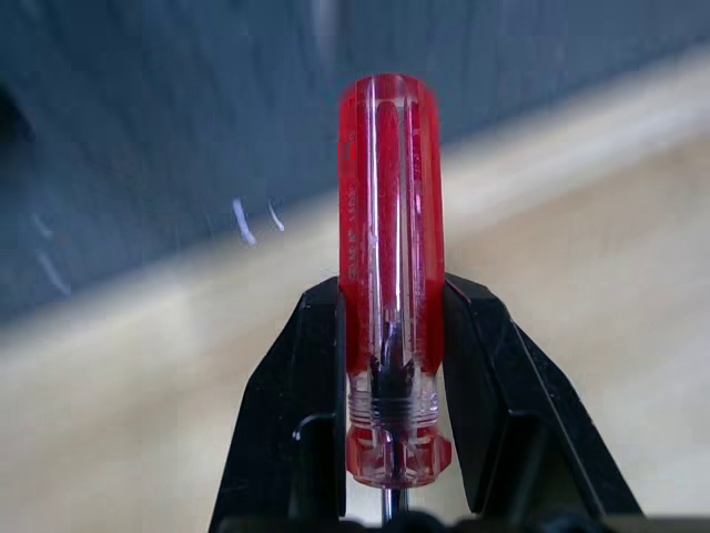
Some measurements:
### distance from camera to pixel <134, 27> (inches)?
About 8.0 inches.

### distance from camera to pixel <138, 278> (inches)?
About 11.6 inches.

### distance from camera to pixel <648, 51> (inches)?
About 12.6 inches.

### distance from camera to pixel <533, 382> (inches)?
About 2.5 inches.

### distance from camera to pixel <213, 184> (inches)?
About 11.2 inches.

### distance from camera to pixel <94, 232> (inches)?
About 11.1 inches.

